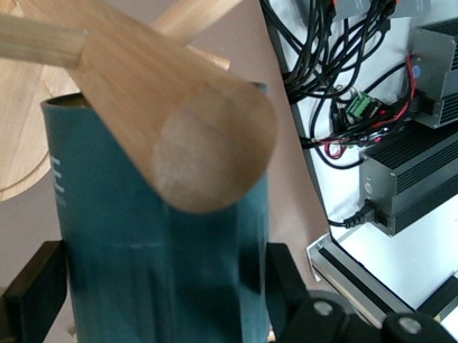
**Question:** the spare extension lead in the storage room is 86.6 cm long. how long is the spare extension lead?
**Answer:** the spare extension lead is 86.6 cm long.

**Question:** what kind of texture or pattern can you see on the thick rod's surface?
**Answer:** light wood grain

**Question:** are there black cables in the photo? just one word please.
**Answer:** yes

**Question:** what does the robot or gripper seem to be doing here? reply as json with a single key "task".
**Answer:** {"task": "gripping a dark teal container"}

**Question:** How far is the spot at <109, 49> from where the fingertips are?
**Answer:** ~9.8 cm.

